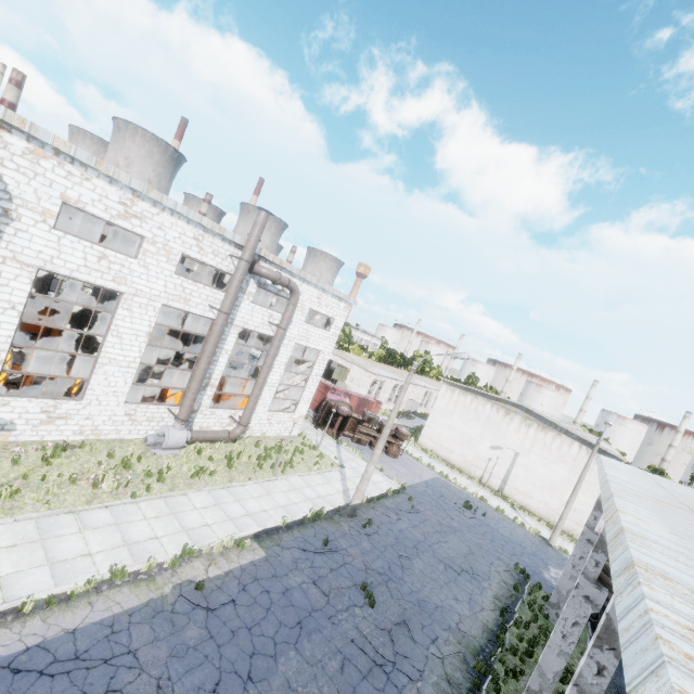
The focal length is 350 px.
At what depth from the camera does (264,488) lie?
17.8 m

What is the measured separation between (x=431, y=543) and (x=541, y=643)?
19.8 ft

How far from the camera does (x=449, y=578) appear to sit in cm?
1675

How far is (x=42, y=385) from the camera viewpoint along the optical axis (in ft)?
57.9

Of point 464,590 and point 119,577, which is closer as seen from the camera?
point 119,577

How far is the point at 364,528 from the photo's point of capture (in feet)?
58.8

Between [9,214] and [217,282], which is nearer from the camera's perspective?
[9,214]

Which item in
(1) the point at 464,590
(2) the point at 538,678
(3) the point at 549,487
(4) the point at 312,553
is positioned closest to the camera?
(2) the point at 538,678

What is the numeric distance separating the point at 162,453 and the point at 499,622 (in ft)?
56.3

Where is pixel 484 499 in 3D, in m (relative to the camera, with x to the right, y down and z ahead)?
(11.69, 12.99, 29.58)

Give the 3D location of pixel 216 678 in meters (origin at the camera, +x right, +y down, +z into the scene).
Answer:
(-3.24, 8.21, 8.60)

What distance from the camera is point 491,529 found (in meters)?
24.6

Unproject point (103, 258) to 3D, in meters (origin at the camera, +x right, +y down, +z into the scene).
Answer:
(-9.71, -3.52, 13.84)

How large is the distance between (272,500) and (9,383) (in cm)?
1383

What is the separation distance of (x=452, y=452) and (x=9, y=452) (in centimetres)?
3446

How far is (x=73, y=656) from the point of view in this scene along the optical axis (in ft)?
25.8

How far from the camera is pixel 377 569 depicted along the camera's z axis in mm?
15195

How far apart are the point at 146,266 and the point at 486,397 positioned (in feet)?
106

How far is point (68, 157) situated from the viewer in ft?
39.7

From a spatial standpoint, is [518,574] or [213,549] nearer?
[213,549]

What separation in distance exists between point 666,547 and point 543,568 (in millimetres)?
22962

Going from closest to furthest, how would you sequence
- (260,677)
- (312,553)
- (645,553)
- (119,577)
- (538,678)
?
1. (645,553)
2. (260,677)
3. (119,577)
4. (538,678)
5. (312,553)

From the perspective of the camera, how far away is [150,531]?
1214 cm
